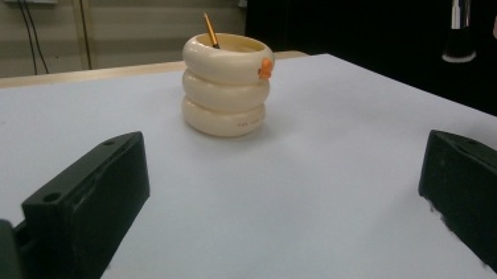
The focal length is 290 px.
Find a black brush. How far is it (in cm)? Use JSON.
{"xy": [461, 13], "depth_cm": 25.5}
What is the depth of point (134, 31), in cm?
147.2
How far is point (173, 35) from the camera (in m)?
1.625
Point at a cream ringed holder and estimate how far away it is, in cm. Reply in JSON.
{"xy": [225, 86], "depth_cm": 29.6}
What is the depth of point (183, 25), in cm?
164.1
